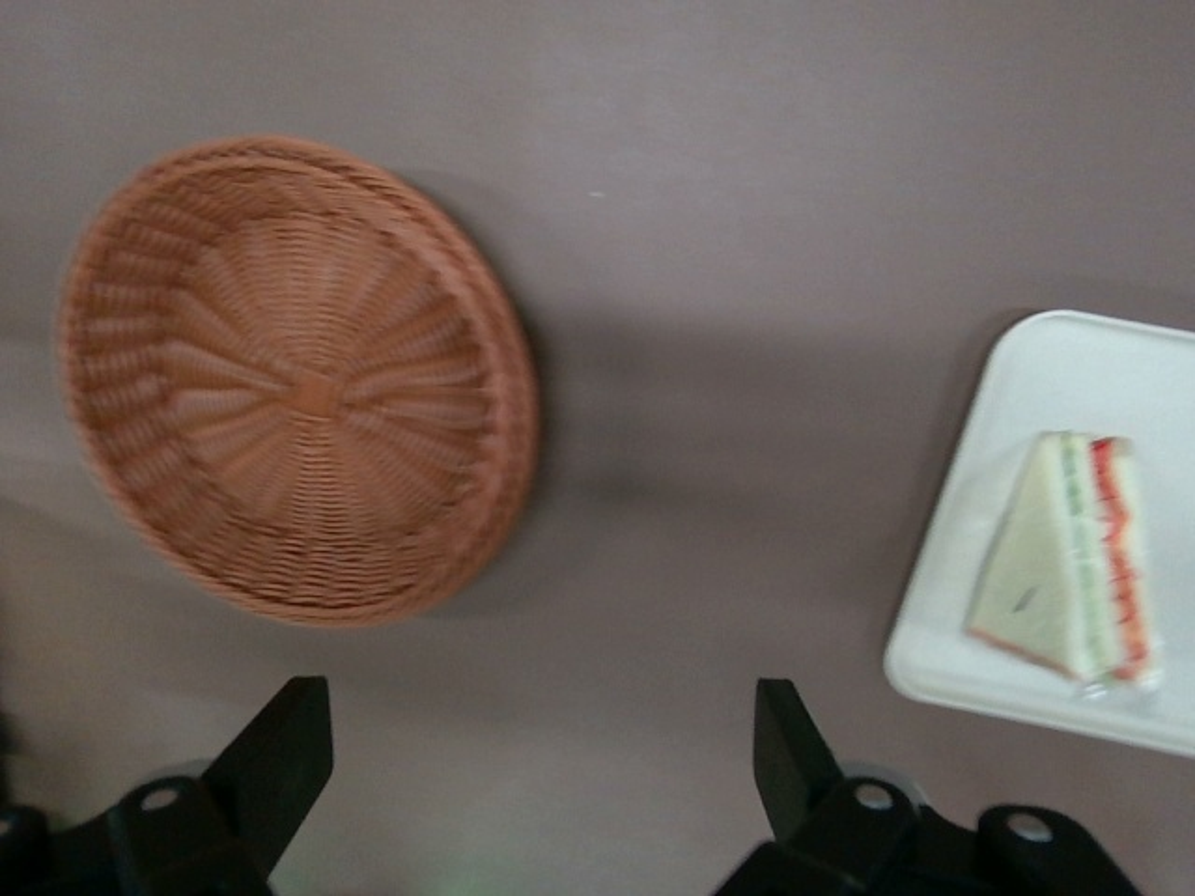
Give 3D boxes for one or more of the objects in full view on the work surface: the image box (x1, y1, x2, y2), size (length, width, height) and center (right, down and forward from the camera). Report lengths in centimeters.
1. brown wicker basket: [60, 136, 538, 625], [28.3, 28.2, 5.9], [-17.5, -3.1, 44.8] cm

